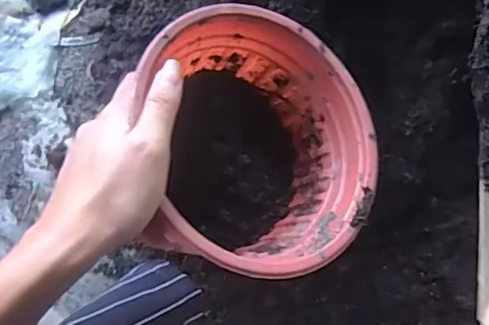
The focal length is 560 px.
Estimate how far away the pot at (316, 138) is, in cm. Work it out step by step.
Edge pixels: (255, 6), (255, 277)
True size ≈ 20.1 cm
Size in pixels = 277 − 6 = 271 px
Depth = focal length × true size ÷ size in pixels = 560 × 20.1 ÷ 271 = 41.5 cm
